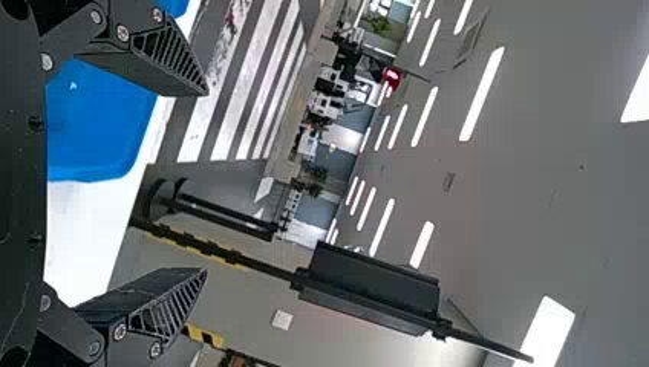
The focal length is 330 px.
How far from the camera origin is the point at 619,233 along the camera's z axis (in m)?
1.780

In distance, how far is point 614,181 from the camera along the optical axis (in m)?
1.921

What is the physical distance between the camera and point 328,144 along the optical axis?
39.786 feet

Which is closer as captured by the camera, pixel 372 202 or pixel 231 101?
pixel 231 101

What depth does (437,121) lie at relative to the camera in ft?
18.259

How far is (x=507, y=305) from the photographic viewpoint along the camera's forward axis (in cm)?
243.0

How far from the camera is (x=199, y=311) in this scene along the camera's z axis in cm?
239.0

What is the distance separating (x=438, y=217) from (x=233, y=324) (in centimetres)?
278.2

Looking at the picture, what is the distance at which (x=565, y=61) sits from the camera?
9.075ft

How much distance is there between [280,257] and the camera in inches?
101.84

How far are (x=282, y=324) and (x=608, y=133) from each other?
2.519 meters

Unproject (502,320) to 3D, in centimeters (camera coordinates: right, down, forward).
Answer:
(130.7, 102.4, 241.8)

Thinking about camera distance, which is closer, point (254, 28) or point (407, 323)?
point (407, 323)

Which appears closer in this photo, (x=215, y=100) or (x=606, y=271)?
(x=606, y=271)

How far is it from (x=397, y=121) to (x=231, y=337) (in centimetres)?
738.7

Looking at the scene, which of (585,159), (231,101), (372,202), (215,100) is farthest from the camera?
(372,202)

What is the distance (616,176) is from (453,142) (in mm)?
2629

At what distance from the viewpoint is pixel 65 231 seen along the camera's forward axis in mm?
412

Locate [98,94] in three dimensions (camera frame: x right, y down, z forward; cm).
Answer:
(-24.8, -9.6, 36.0)

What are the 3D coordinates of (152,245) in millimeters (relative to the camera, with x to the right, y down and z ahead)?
(-1242, 460, 2369)

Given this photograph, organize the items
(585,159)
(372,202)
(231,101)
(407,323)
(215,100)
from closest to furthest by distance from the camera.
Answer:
(407,323)
(585,159)
(215,100)
(231,101)
(372,202)

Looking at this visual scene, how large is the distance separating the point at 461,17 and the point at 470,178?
13.517 ft

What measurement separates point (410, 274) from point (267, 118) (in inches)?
149.13
